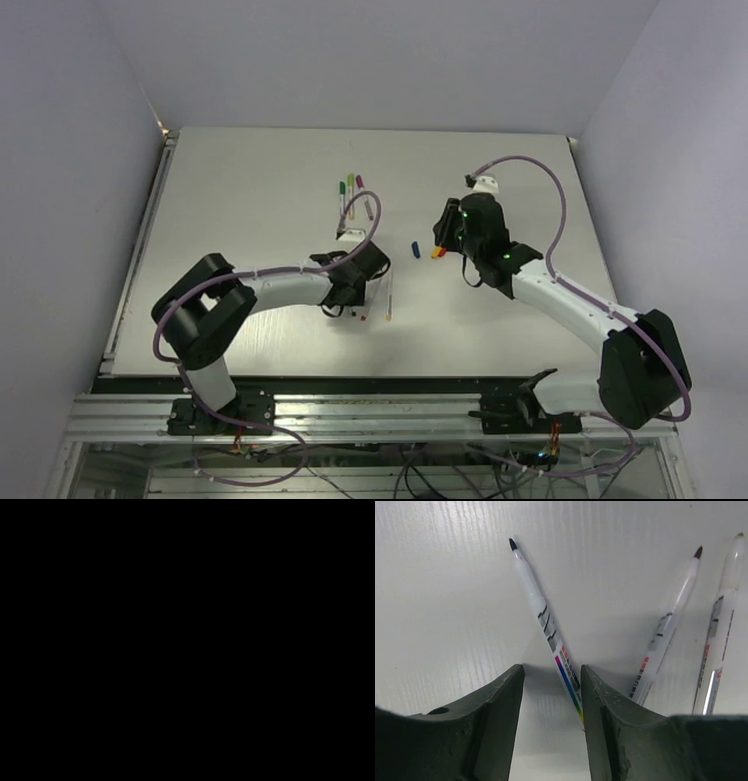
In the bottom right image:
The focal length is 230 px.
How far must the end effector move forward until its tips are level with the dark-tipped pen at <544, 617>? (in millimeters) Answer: Around 19 mm
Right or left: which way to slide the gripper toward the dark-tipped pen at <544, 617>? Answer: Left
